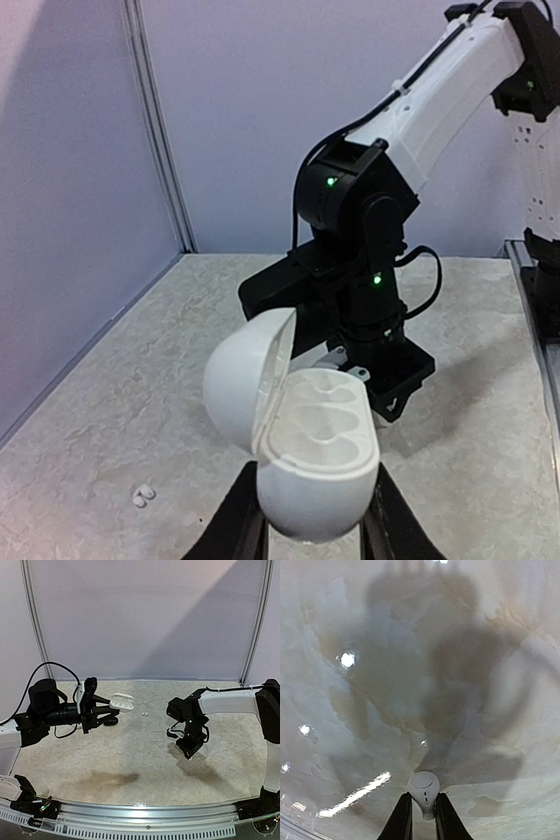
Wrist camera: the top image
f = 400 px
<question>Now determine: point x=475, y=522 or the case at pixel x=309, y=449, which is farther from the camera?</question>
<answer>Point x=475, y=522.</answer>
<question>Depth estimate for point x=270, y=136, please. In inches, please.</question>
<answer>30.3 inches.</answer>
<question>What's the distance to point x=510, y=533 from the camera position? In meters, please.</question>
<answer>0.268 meters.</answer>
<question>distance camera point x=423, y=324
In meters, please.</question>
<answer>0.554 meters.</answer>
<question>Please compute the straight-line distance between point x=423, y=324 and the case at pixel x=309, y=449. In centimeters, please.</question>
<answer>52.5 centimeters.</answer>
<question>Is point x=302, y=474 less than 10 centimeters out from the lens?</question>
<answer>Yes.</answer>
